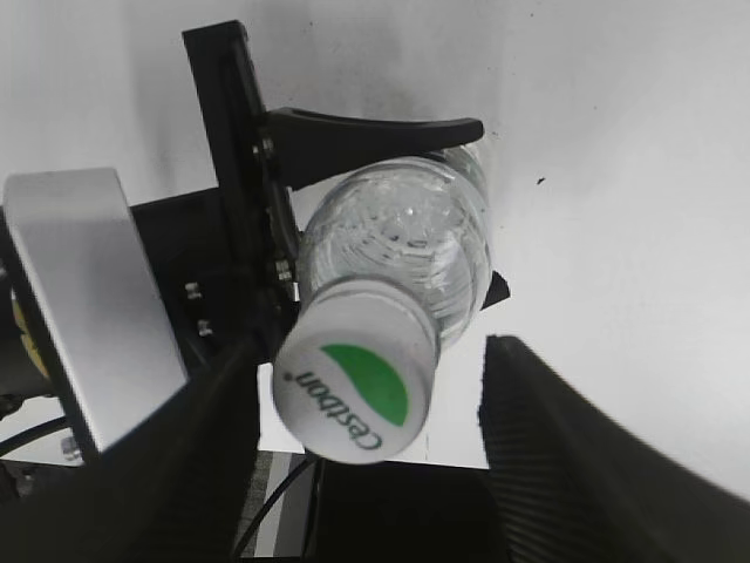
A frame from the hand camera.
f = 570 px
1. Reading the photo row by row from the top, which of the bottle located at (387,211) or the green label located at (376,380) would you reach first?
The bottle
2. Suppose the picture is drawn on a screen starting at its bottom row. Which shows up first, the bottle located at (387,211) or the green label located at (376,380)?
The green label
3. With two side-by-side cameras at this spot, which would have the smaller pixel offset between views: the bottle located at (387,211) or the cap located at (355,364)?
The bottle
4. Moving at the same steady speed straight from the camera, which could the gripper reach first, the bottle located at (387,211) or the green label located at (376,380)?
The green label
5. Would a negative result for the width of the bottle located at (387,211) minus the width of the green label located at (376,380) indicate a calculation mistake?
Yes
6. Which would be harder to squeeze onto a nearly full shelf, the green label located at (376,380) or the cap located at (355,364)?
The cap
